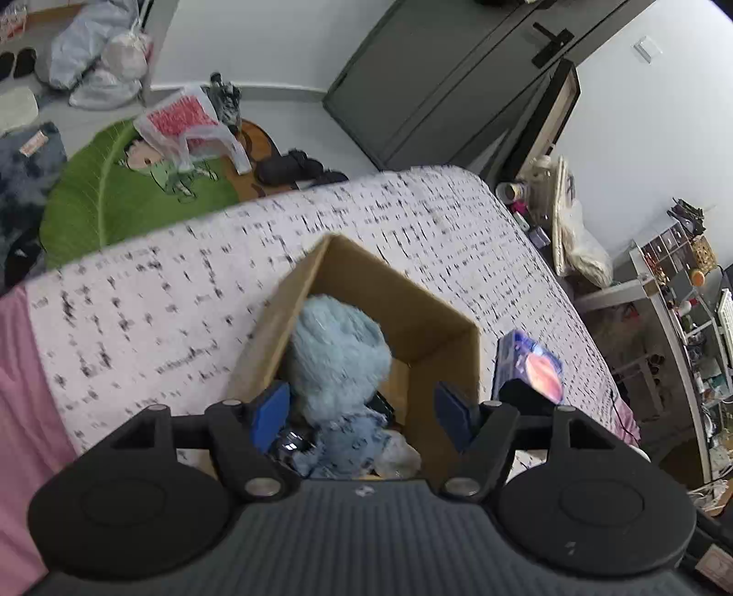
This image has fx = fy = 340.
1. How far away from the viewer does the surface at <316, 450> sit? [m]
~0.204m
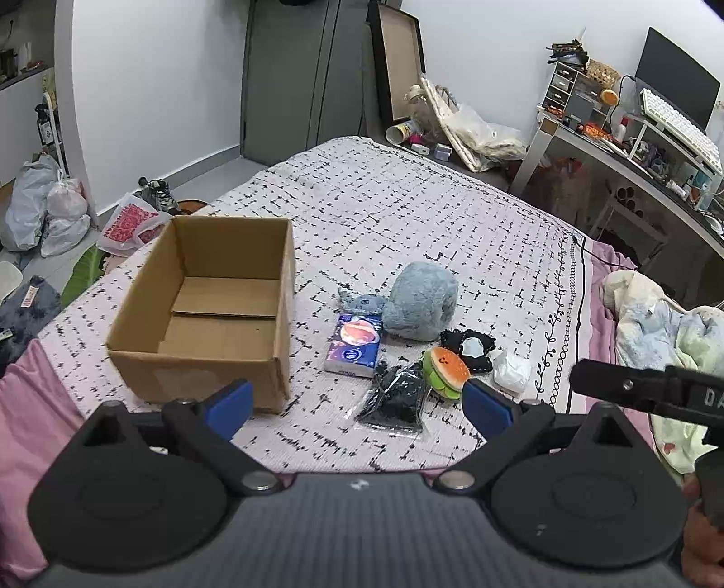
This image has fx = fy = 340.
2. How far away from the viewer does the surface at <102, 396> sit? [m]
~0.274m
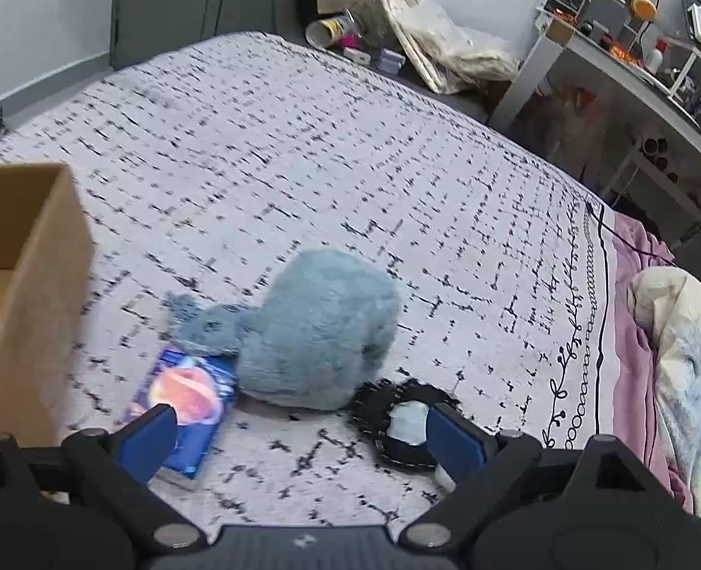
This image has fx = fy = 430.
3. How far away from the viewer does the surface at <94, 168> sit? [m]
~0.339m
